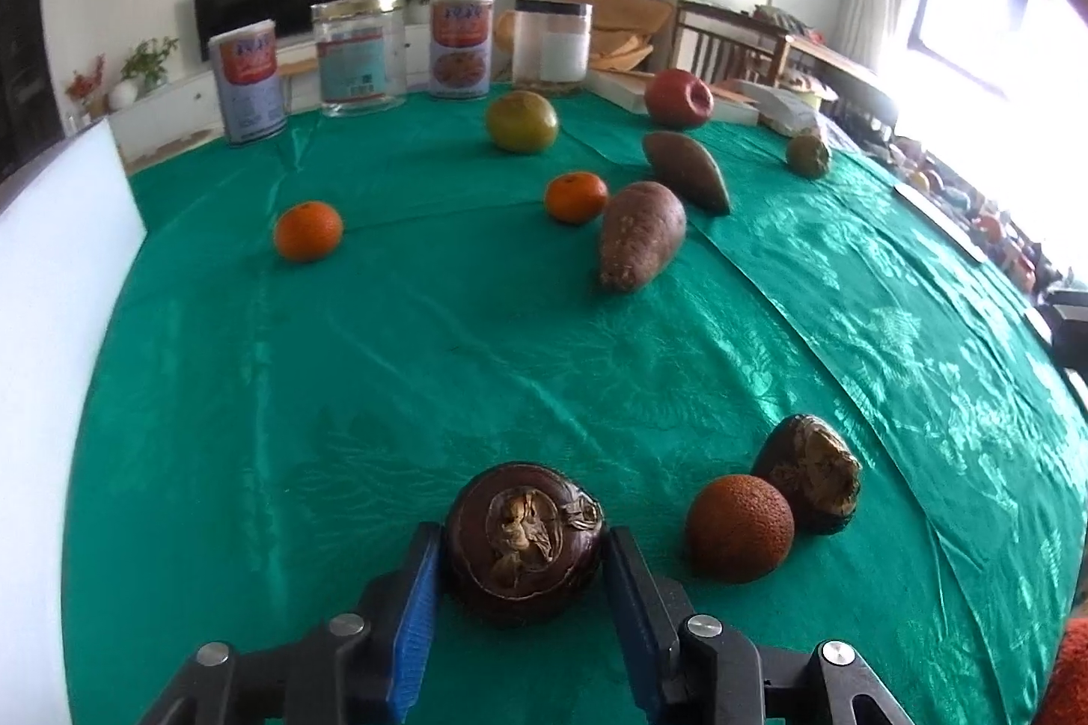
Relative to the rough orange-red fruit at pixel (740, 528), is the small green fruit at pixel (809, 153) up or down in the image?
up
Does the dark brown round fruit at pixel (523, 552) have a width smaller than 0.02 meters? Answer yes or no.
No.
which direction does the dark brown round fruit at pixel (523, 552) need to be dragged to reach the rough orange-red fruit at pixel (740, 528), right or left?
right
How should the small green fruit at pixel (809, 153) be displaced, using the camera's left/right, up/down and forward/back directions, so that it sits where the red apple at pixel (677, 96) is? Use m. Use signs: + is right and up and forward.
-0.135, 0.045, 0.009
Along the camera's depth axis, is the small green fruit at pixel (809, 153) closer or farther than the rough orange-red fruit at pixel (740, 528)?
farther
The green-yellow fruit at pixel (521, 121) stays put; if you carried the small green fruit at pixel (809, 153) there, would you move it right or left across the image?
left
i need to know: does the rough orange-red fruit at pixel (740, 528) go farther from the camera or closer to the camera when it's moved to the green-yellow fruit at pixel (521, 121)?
farther
